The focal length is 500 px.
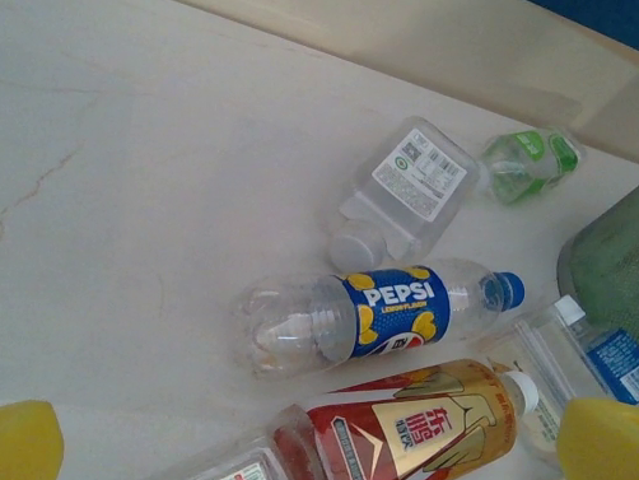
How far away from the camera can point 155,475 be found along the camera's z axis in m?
0.268

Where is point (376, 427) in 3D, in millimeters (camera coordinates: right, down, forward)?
(30, 98, 264)

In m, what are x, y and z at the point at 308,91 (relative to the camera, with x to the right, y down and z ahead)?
(-0.011, -0.147, 0.494)

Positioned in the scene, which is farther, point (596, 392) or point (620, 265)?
point (620, 265)

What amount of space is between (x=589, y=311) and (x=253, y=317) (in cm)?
33.1

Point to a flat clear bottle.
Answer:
[409, 182]

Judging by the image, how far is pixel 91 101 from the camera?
0.381 meters

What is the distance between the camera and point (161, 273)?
1.087ft

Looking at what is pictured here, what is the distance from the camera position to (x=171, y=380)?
298 mm

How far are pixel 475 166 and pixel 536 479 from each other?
0.252m

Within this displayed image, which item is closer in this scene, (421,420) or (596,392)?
(421,420)

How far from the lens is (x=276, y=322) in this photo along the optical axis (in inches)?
11.41

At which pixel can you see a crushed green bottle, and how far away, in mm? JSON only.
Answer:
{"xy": [530, 163], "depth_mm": 491}

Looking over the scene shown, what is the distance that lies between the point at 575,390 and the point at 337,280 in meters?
0.187

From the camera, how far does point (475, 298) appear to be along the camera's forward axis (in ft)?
1.191

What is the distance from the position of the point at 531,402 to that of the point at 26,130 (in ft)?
1.305

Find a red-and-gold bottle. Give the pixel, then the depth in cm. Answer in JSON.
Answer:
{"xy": [402, 437], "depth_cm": 26.7}

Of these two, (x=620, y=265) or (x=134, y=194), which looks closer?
(x=134, y=194)

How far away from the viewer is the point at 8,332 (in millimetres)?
275

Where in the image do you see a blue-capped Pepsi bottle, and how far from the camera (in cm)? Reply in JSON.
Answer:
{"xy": [383, 316], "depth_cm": 31.5}

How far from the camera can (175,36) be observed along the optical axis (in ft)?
1.499

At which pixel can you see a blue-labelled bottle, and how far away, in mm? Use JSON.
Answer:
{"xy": [606, 360], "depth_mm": 381}
